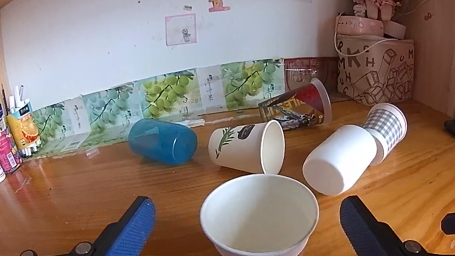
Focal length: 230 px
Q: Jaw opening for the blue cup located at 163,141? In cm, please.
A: 6.2 centimeters
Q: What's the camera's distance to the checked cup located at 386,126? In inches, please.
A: 10.8 inches
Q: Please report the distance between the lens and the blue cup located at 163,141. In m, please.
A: 0.318 meters
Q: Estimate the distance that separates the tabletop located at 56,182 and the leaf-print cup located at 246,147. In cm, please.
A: 35.2 centimeters
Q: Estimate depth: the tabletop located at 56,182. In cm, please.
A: 30.8 centimeters
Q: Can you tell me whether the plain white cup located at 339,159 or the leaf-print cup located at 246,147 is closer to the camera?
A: The plain white cup
